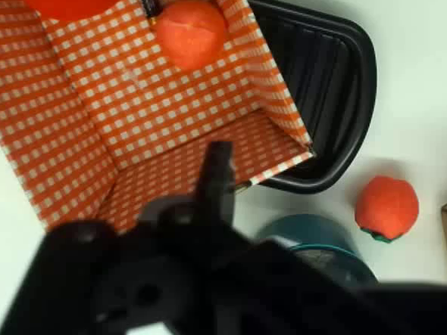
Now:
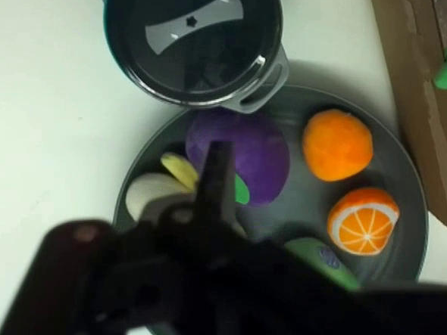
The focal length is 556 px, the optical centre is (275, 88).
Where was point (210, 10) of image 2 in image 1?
hidden
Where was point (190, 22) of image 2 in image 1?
hidden
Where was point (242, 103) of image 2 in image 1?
out of view
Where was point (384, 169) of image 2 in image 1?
out of view
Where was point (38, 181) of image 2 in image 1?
out of view
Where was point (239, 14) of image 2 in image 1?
hidden
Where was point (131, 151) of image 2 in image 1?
out of view
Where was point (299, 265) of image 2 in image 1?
on the gripper
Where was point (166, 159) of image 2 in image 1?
out of view
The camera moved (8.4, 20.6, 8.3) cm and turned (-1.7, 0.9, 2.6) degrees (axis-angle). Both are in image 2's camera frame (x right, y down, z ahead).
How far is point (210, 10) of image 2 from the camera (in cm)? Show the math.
Match in image 1: hidden, so can't triangulate
Depth by eye ≈ 34.6 cm
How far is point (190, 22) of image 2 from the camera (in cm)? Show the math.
Match in image 1: hidden, so can't triangulate
Depth by eye ≈ 34.5 cm
